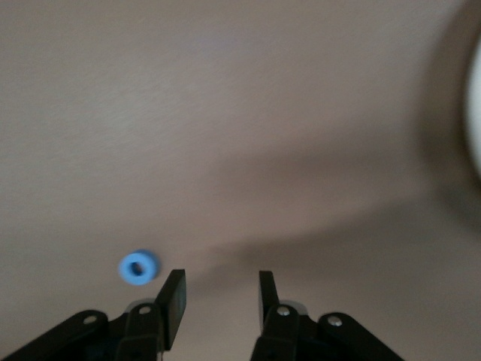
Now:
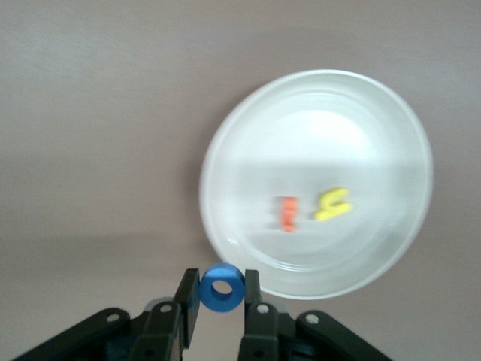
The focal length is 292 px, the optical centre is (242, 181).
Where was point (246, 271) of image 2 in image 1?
on the gripper
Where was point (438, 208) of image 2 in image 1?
out of view
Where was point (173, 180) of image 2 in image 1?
[404, 143]
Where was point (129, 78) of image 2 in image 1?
[319, 35]
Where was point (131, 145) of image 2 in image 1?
[341, 117]
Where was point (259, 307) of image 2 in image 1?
on the gripper
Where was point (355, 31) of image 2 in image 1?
out of view
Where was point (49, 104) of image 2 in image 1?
[237, 101]
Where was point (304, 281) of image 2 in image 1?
out of view
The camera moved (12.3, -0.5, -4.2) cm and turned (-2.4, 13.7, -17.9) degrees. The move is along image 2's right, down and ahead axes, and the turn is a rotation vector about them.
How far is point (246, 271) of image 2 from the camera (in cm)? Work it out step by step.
Match in image 1: it moves with the camera, so can't triangulate
Depth by eye ≈ 15.4 cm
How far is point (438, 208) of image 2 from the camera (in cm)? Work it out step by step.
Match in image 1: out of view, so can't triangulate
Depth by eye ≈ 28.9 cm
